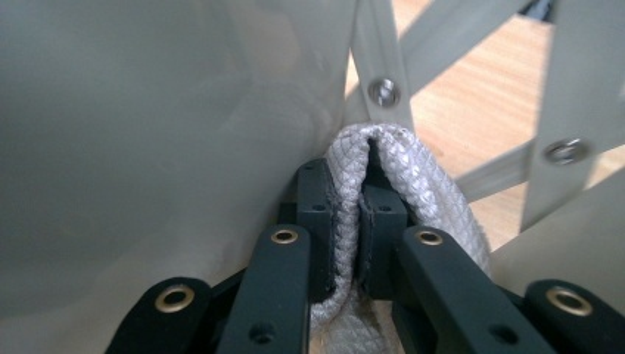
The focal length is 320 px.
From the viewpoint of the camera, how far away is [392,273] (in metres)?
0.079

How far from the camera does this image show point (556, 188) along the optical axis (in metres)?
0.092

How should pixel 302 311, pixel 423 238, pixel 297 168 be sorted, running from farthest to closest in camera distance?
pixel 297 168 → pixel 423 238 → pixel 302 311

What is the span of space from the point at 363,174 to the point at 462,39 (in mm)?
41

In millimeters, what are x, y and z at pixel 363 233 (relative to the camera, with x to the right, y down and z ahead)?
(14, 15, 85)

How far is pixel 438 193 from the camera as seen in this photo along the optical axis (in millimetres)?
90

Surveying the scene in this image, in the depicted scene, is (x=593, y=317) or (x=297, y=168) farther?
(x=297, y=168)

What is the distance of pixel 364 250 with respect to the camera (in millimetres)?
84

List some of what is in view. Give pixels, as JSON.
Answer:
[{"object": "pale panel", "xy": [148, 148]}]

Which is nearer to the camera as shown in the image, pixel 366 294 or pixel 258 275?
pixel 258 275

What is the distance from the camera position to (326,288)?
0.084 meters

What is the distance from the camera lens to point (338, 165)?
0.095m

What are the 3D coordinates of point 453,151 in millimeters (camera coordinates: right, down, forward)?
(89, -17, 199)

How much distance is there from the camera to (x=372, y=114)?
0.281 ft

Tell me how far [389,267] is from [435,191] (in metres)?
0.026

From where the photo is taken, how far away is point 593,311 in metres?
0.055

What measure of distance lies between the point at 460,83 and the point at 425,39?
0.180 metres

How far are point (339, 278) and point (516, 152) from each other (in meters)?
0.060
